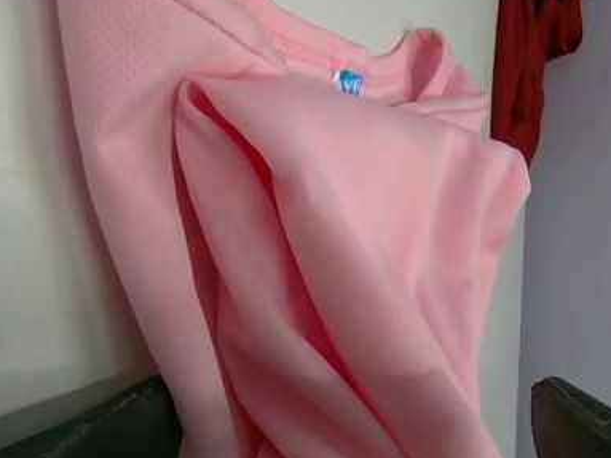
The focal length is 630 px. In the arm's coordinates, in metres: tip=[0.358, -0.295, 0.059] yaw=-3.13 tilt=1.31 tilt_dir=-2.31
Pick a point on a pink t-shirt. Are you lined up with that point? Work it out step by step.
Pink t-shirt: at (305, 230)
Spot straight below the gripper: (358, 388)
Gap right in the image: about -0.010 m
Gap up in the image: about 0.037 m
Image right, in the arm's axes = (cos(yaw), sin(yaw)) = (cos(-3.13), sin(-3.13)) = (-1.000, -0.012)
Image up, in the arm's axes = (-sin(yaw), cos(yaw)) = (0.012, -1.000)
Move = gap right * image right + gap up * image up = -0.010 * (-1.000, -0.012) + 0.037 * (0.012, -1.000) = (0.010, -0.037) m
Target = tip + move = (0.358, -0.295) + (0.010, -0.037) = (0.368, -0.332) m
Length of the move = sqrt(0.010^2 + (-0.037)^2) = 0.038 m
Lined up (within 0.02 m)? 0.038 >= 0.02, so no
